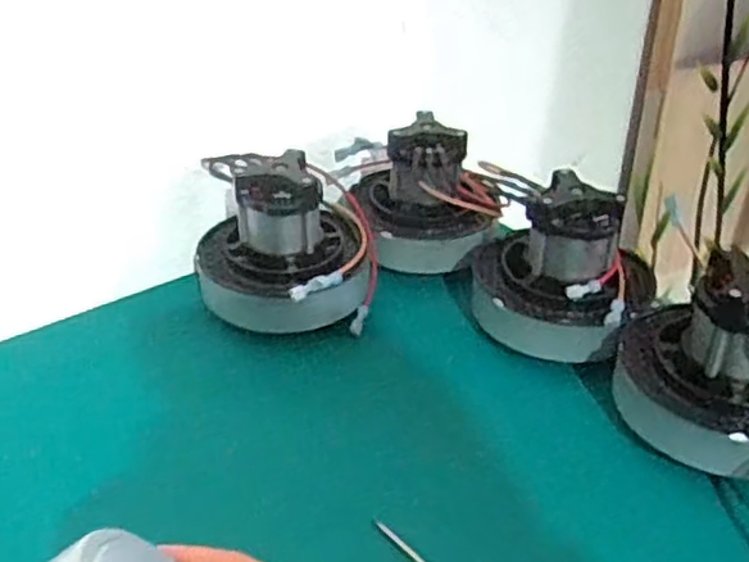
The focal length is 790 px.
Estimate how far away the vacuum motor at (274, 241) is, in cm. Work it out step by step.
Opposite edges: (286, 150), (284, 334)
Physical size ≈ 13.8 cm
Size in pixels = √((286 - 284)² + (334 - 150)²) = 184 px
Depth = focal length · physical size / size in pixels = 790 · 13.8 / 184 = 59.2 cm
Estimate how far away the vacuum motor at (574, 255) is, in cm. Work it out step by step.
Opposite edges: (563, 168), (563, 364)
Physical size ≈ 13.9 cm
Size in pixels = 364 - 168 = 196 px
Depth = focal length · physical size / size in pixels = 790 · 13.9 / 196 = 56.0 cm
